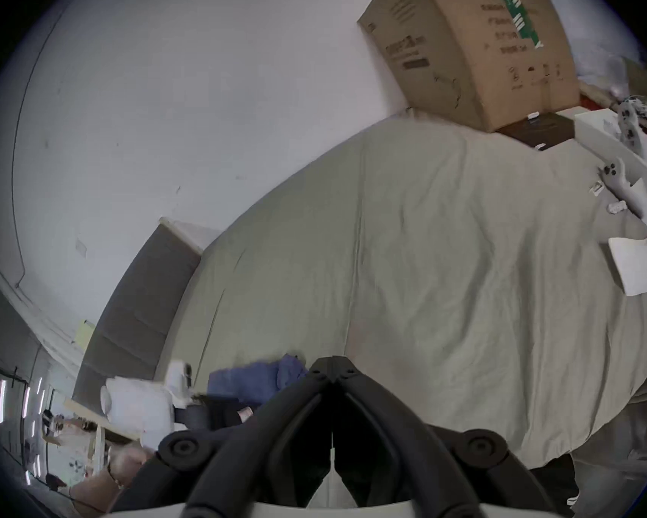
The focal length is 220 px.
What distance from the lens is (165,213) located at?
1.14 metres

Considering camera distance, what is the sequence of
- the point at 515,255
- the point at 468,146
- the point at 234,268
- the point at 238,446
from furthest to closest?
the point at 234,268 > the point at 468,146 > the point at 515,255 > the point at 238,446

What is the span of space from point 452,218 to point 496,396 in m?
0.27

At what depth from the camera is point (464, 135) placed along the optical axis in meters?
0.44

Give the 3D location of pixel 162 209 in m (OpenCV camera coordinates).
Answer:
(-1.035, -0.332, 1.116)

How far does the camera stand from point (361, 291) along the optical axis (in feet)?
1.10

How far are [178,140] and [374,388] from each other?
4.305 feet

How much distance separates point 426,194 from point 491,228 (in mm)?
158

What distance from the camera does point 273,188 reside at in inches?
43.89

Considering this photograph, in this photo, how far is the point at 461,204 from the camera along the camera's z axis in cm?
31.7

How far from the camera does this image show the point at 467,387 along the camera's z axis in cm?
16.4

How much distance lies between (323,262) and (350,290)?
109 mm

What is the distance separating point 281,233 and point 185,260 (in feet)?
2.96

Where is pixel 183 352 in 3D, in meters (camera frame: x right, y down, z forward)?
(-0.492, 0.317, 0.604)

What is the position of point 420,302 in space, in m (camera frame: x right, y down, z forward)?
(0.129, 0.057, 0.263)

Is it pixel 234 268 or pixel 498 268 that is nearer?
pixel 498 268

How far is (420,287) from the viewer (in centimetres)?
27.7

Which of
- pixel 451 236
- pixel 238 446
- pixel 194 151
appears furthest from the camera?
pixel 194 151

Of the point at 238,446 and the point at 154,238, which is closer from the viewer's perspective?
the point at 238,446

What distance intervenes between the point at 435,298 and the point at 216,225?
131.0 centimetres

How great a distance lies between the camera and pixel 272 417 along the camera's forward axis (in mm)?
58

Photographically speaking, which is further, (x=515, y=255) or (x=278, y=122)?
(x=278, y=122)

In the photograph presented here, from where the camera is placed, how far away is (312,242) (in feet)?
1.69
